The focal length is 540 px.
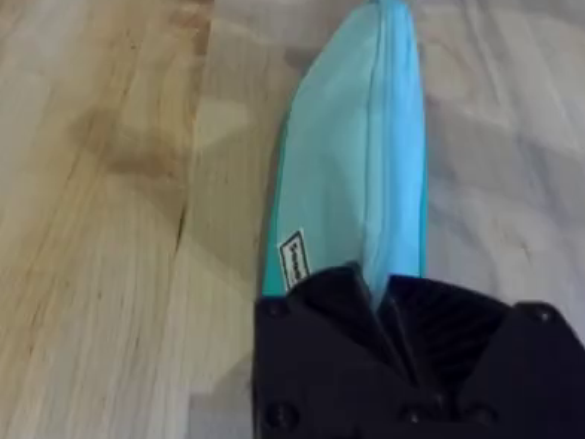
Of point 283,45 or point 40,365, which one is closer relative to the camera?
point 40,365

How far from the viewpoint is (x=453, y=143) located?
391 mm

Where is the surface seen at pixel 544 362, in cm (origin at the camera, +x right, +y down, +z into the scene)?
(5.2, 3.0, 11.7)

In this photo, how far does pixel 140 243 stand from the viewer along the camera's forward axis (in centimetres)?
28.3

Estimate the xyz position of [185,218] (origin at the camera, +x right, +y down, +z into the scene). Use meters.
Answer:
(-0.060, -0.001, 0.300)

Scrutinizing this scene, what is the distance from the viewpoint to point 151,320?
0.850 feet

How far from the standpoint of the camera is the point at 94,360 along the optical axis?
241mm

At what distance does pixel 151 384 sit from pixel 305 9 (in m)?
0.332

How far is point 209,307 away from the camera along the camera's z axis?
0.890 ft

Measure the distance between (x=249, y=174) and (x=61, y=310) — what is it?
0.443 feet

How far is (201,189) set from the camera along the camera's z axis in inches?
12.37

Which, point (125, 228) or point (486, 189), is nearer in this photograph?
point (125, 228)

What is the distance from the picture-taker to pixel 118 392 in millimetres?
236

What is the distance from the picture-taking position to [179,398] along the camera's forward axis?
0.791ft

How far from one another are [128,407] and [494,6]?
0.479m

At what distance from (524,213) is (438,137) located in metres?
0.077

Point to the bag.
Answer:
[293,264]

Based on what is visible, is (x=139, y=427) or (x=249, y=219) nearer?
(x=139, y=427)
